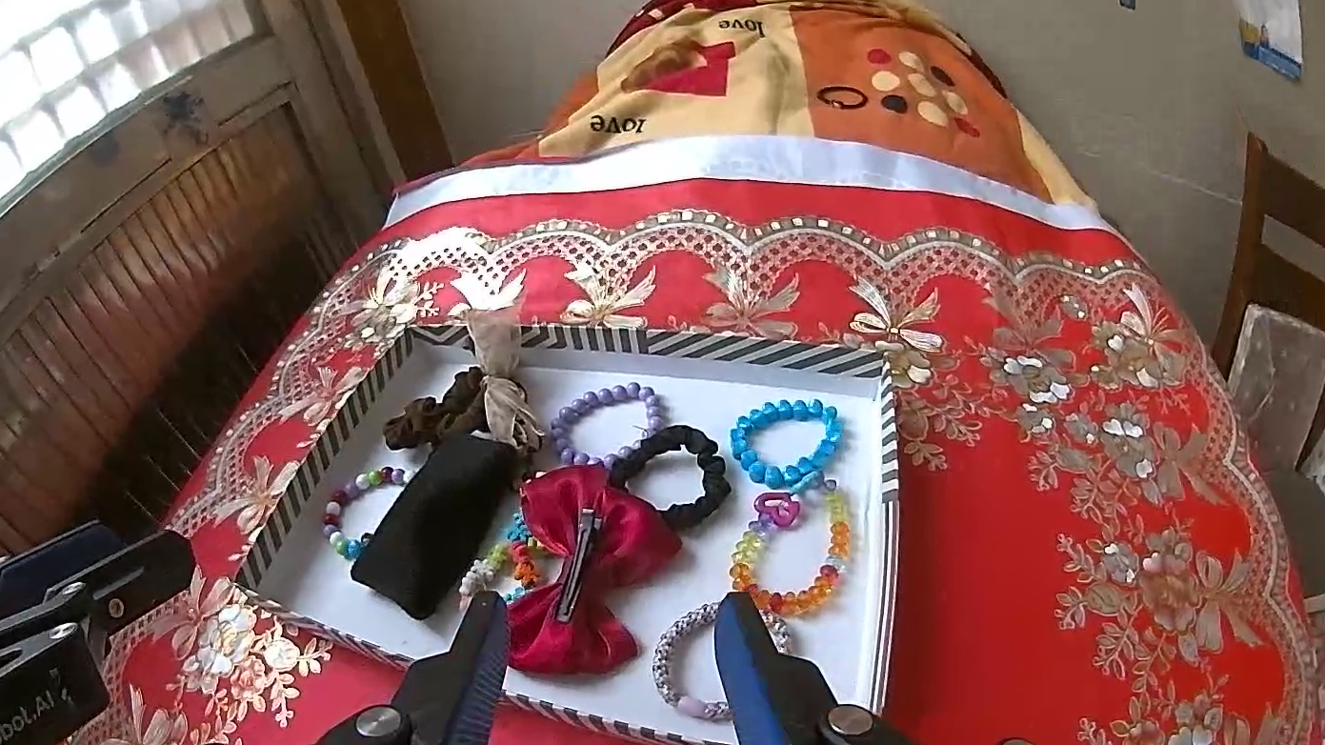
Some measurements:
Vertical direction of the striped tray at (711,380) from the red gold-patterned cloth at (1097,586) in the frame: up
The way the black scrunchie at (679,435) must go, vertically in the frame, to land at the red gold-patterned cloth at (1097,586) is down.
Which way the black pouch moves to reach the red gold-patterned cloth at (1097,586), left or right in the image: right.
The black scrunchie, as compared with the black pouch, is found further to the right in the image.
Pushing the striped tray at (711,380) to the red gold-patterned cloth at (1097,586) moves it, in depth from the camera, closer
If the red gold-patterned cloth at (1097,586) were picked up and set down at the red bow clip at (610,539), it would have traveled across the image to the left.
